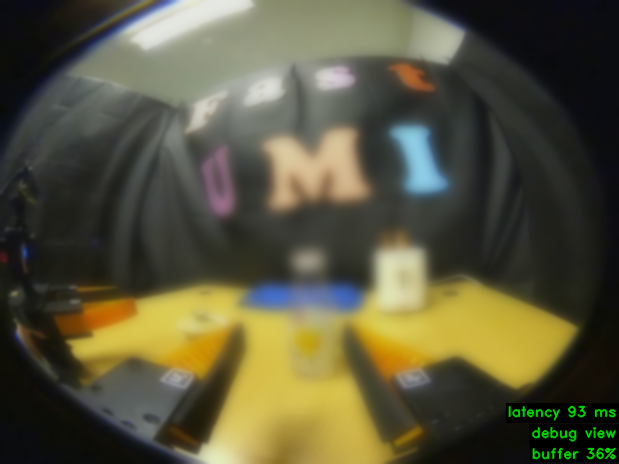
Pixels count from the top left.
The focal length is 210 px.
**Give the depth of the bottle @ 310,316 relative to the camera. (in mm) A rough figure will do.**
Around 186 millimeters.

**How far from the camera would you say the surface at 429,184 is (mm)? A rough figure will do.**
Around 566 millimeters.

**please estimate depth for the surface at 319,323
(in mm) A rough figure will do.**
Around 185 millimeters.

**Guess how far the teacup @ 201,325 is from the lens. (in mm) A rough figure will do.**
Around 238 millimeters.

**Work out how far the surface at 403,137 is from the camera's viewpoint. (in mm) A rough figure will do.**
Around 594 millimeters.

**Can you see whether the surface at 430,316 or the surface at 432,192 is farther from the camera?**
The surface at 432,192.

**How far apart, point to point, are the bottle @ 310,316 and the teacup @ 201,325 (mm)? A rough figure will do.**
Around 176 millimeters.

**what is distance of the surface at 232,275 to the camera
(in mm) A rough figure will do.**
Around 777 millimeters.

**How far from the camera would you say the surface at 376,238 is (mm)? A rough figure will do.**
Around 621 millimeters.

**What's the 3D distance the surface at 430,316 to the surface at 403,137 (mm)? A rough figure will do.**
Around 632 millimeters.

